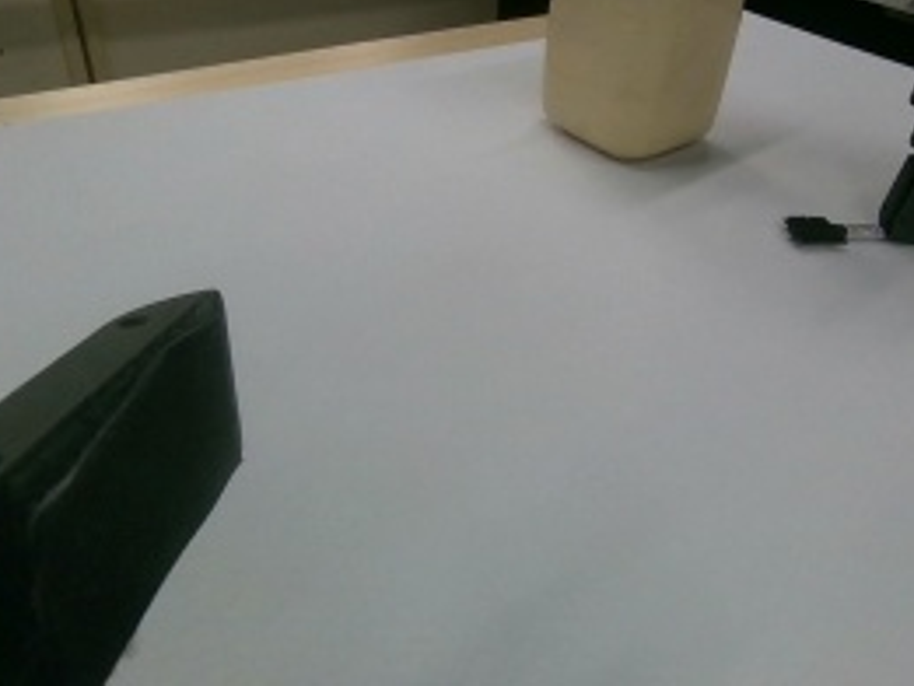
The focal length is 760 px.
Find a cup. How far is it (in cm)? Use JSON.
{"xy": [646, 33], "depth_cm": 37.1}
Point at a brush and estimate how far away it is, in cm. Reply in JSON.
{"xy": [817, 229], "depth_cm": 36.5}
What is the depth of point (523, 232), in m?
0.344
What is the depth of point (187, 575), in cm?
19.0
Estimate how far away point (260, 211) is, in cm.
33.8
